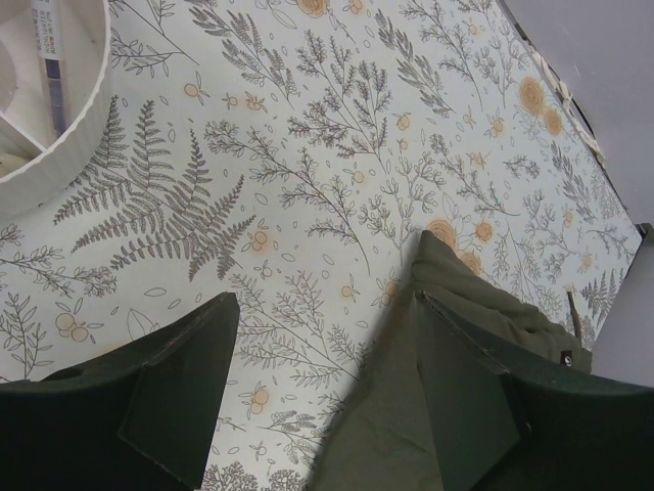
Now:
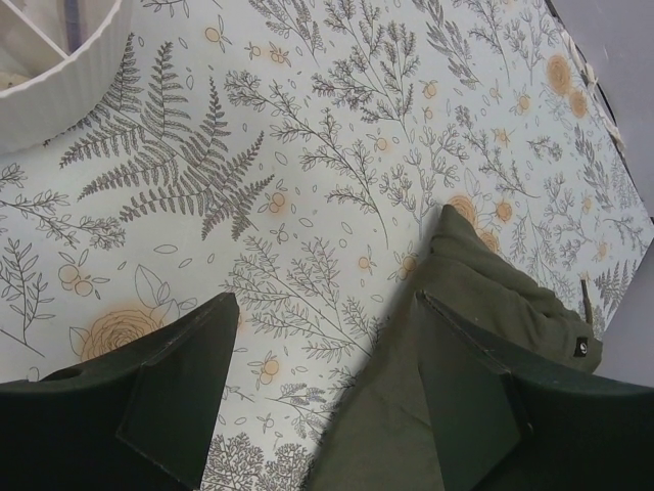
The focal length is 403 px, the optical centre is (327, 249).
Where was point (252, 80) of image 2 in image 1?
[231, 128]
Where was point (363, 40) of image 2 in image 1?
[335, 81]
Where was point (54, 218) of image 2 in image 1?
[50, 271]
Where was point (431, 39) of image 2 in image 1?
[402, 74]
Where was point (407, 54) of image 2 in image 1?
[379, 90]
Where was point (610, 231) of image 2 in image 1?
[594, 242]
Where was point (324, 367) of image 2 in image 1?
[313, 394]
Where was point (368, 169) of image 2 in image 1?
[346, 202]
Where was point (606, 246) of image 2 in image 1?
[591, 256]
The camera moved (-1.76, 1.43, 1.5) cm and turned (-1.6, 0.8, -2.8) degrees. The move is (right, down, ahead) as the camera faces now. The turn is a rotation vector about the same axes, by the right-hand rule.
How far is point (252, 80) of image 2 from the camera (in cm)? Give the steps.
Same point in image 1: (231, 128)
Lens distortion: small
Corrected for the turn = (231, 128) rotated by (1.6, -0.8, 2.8) degrees = (231, 110)
Parallax in y = 110 - 80 = 30 px
Pixels from centre = 110 - 249 = -139 px
Depth = (focal length · move down - pixels from centre · move ahead) / parallax = (403 · 1.43 - (-139) · 1.5) / 30 = (576.29 - (-208.5)) / 30 = 784.79 / 30 = 26.2 cm
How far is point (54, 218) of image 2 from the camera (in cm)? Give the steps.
Same point in image 1: (50, 271)
Lens distortion: small
Corrected for the turn = (50, 271) rotated by (1.6, -0.8, 2.8) degrees = (41, 246)
Parallax in y = 246 - 218 = 28 px
Pixels from centre = 246 - 249 = -3 px
Depth = (focal length · move down - pixels from centre · move ahead) / parallax = (403 · 1.43 - (-3) · 1.5) / 28 = (576.29 - (-4.5)) / 28 = 580.79 / 28 = 20.7 cm
